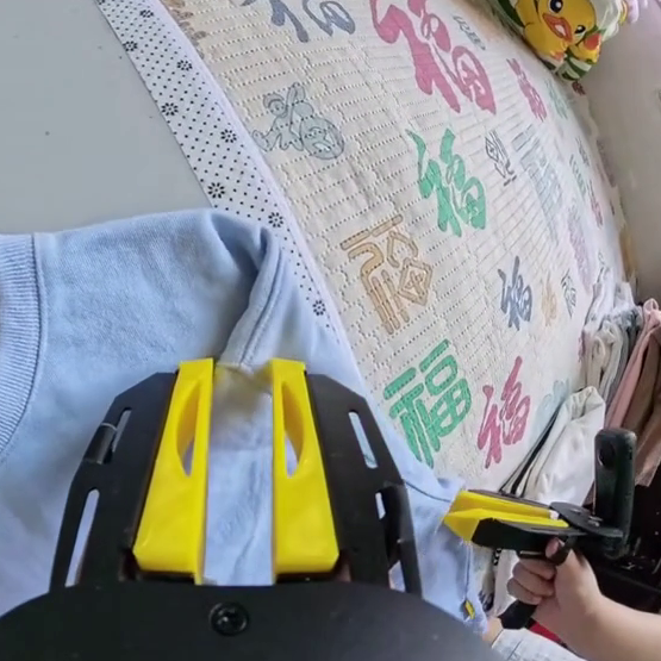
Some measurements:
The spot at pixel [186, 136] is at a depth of 20.5 cm.
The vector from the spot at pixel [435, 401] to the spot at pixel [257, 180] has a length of 27.4 cm.
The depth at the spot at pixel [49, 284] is 14.4 cm.
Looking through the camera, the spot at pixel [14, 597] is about 11.6 cm away.
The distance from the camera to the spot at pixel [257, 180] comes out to 23.6 cm.
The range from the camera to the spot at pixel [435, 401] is 35.1 cm.
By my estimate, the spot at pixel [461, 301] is 36.9 cm from the camera.
